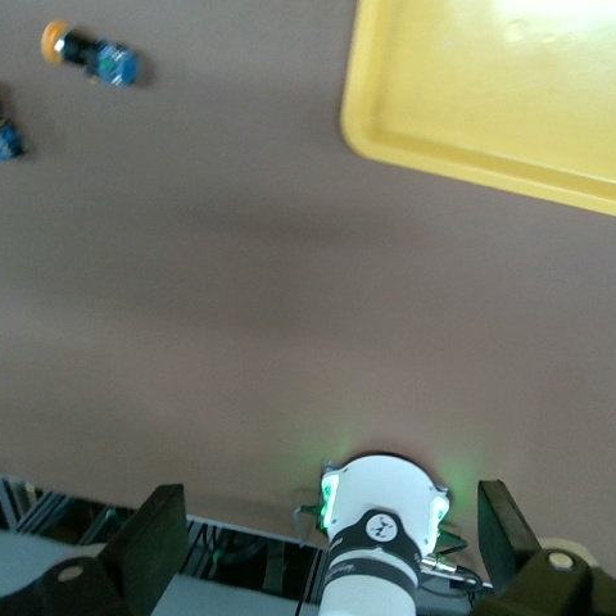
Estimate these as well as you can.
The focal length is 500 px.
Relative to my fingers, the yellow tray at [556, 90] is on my right.
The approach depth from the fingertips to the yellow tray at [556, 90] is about 32 cm.
